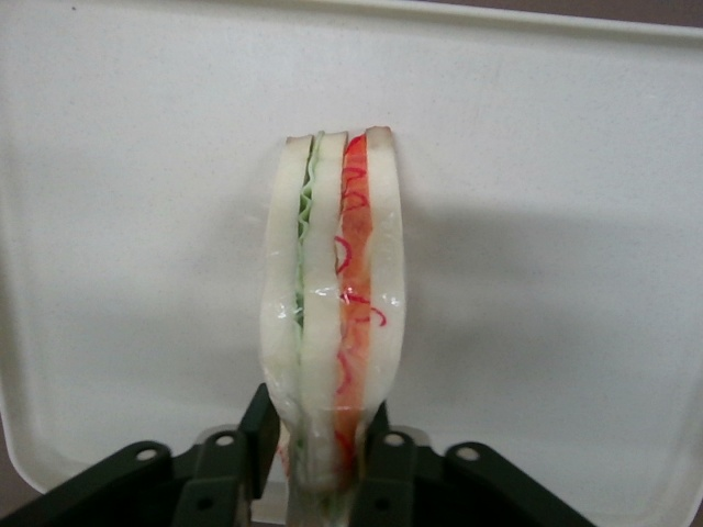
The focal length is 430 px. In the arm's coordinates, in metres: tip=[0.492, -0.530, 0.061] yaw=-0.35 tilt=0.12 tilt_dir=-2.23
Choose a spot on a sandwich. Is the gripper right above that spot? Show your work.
Sandwich: at (333, 296)
Spot straight below the gripper: (322, 405)
Offset right in the picture ≈ 0.007 m
Offset up in the picture ≈ 0.051 m
Picture right, in the arm's axes = (cos(yaw), sin(yaw)) = (cos(-0.35), sin(-0.35)) = (0.939, -0.343)
Picture up, in the arm's axes = (-sin(yaw), cos(yaw)) = (0.343, 0.939)
Move = offset right × picture right + offset up × picture up = 0.007 × (0.939, -0.343) + 0.051 × (0.343, 0.939) = (0.024, 0.045) m
Target = tip + move = (0.492, -0.530) + (0.024, 0.045) = (0.516, -0.485) m
Distance to move = √(0.024² + 0.045²) = 0.051 m
Lined up (within 0.02 m)? 0.051 ≥ 0.02, so no
